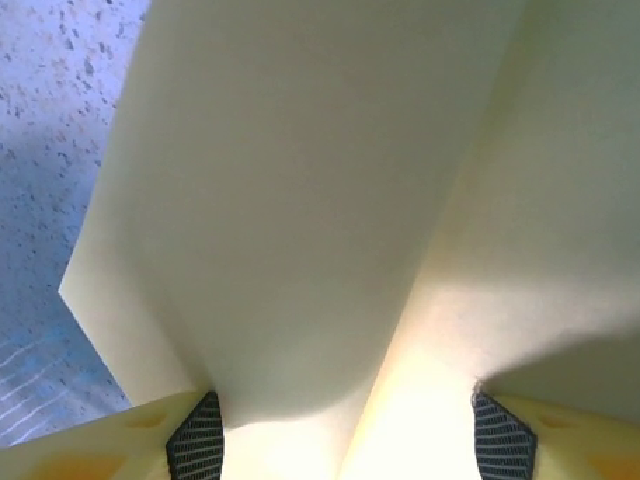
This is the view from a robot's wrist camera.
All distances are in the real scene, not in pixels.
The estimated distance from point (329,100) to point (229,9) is 0.022 meters.
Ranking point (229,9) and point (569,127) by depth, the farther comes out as point (229,9).
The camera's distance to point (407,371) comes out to 0.099 meters.
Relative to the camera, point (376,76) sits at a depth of 0.075 meters.
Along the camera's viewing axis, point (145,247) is 0.119 meters out.
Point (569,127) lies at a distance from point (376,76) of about 0.026 meters.
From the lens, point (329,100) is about 0.081 meters away.
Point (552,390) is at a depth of 0.082 meters.
